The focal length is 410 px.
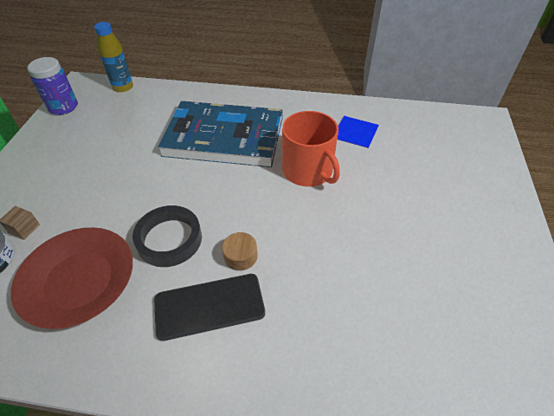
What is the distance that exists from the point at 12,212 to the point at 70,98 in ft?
0.989

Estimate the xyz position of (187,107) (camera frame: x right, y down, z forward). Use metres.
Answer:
(-0.178, -0.200, 0.809)

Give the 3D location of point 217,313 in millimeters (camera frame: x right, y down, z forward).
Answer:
(-79, 140, 541)

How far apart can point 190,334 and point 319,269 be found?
20.0 cm

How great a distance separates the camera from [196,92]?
0.882 meters

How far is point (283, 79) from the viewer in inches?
98.51

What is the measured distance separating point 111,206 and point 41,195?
0.128m

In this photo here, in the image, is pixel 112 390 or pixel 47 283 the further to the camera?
pixel 47 283

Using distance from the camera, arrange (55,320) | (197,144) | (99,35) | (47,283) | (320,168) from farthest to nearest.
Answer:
1. (99,35)
2. (197,144)
3. (320,168)
4. (47,283)
5. (55,320)

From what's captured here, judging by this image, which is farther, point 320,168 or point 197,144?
point 197,144

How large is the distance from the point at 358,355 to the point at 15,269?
502 mm

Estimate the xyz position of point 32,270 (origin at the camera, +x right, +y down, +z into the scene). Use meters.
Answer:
(-0.347, 0.089, 0.579)

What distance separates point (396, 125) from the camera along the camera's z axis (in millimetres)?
806

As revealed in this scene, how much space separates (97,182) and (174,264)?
0.236m

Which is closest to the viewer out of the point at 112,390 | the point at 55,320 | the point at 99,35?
the point at 112,390

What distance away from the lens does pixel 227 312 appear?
0.542 m

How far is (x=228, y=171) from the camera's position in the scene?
2.379 feet

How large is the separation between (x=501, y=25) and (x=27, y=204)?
203.5cm

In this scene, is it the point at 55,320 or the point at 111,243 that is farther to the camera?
the point at 111,243

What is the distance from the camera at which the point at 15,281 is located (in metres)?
0.561

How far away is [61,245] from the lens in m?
0.607

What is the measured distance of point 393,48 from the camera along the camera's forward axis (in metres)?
2.013

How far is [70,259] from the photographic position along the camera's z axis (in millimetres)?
602
